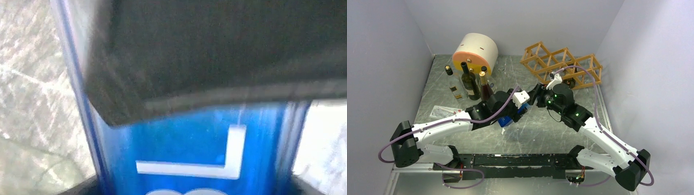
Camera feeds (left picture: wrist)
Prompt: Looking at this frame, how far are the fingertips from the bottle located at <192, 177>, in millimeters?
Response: 64 millimeters, roughly.

